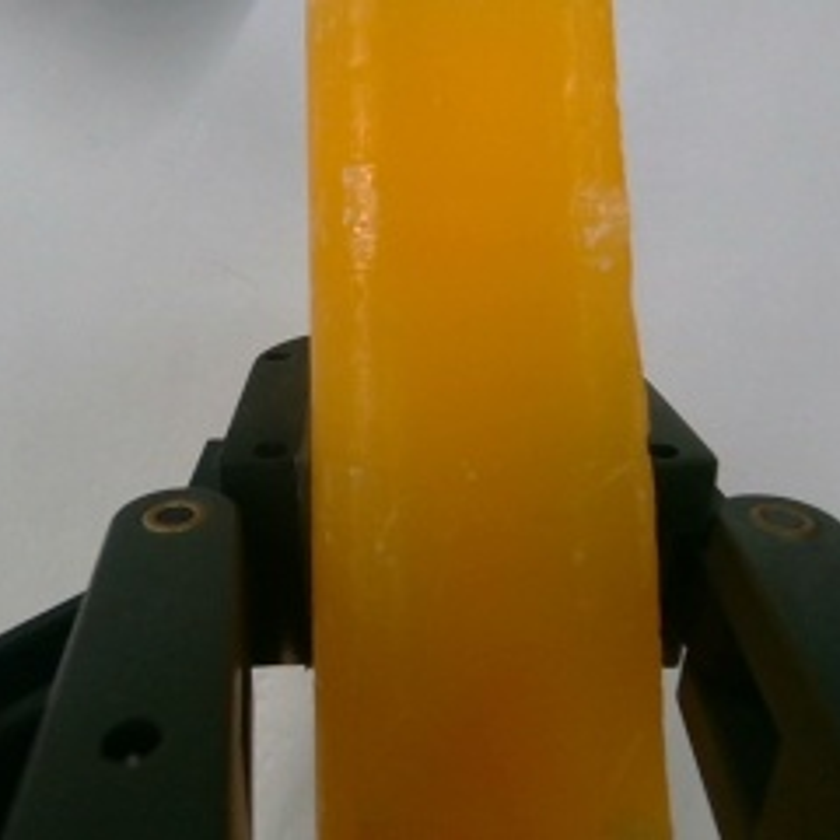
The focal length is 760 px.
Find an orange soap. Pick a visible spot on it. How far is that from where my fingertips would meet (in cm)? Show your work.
Where the fingertips would meet: pixel (418, 387), depth: about 10.8 cm
Orange soap: pixel (484, 554), depth: about 7.3 cm
Forward = object depth - fingertip depth = 7.3 - 10.8 = -3.5 cm
Right of the fingertips: about 0.5 cm
Down from the fingertips: about 1.8 cm
Total distance = sqrt(forward^2 + right^2 + down^2) = sqrt((-3.5)^2 + 0.5^2 + 1.8^2) = 4.0 cm
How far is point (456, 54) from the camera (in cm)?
8.1
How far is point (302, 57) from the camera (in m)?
0.178
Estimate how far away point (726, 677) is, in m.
0.075
